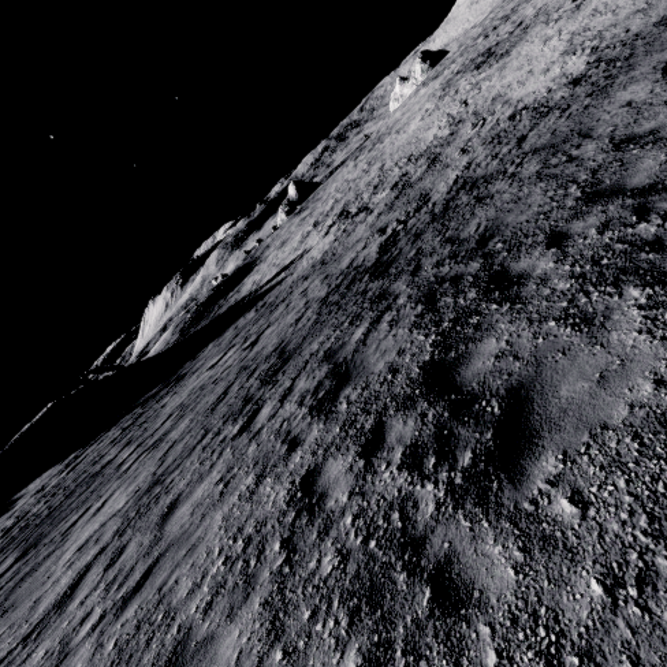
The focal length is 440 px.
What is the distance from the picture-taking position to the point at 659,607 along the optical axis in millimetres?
2246

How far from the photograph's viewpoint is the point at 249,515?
6.13 m

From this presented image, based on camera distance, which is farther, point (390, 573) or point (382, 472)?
point (382, 472)

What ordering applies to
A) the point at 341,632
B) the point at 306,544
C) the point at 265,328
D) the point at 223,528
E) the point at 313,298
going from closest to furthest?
the point at 341,632 < the point at 306,544 < the point at 223,528 < the point at 313,298 < the point at 265,328

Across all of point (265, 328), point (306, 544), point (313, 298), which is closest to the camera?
point (306, 544)

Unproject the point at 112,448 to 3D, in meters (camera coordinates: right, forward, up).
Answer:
(-9.12, 19.01, -4.72)

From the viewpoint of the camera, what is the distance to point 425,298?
8.30 m

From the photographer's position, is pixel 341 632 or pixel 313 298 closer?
pixel 341 632

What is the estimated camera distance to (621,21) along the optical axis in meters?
16.3

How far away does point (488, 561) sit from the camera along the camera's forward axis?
3.12 m

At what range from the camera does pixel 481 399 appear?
4.62 m

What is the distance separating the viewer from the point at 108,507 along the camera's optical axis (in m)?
11.6

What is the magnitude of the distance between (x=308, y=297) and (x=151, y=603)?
12.7 meters

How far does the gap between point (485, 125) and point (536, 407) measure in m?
21.0

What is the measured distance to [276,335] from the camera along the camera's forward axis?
15.4m

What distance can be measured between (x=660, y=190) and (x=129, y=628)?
8914 mm

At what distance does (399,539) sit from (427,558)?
0.40 meters

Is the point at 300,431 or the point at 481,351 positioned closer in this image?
the point at 481,351

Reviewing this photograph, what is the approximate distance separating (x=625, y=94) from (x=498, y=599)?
1206cm

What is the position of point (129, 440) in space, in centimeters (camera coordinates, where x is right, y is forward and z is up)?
(-800, 1796, -415)

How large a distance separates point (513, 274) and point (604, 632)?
508 cm

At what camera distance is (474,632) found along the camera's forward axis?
2815mm

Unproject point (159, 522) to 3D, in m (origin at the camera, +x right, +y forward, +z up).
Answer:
(-3.11, 8.26, -3.37)
